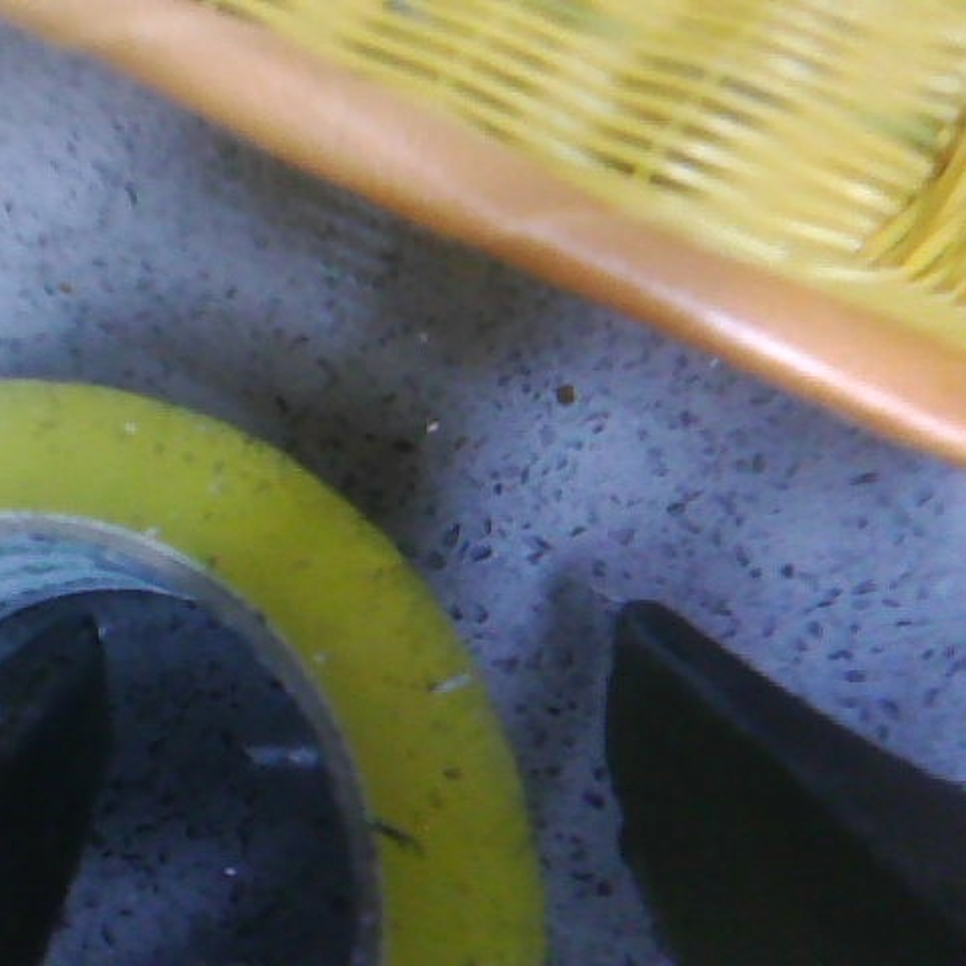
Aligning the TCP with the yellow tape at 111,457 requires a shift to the left.
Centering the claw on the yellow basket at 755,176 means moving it 5cm right and 6cm up.
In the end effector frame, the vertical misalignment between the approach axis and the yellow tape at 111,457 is 4cm up.
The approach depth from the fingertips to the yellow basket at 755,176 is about 3cm.
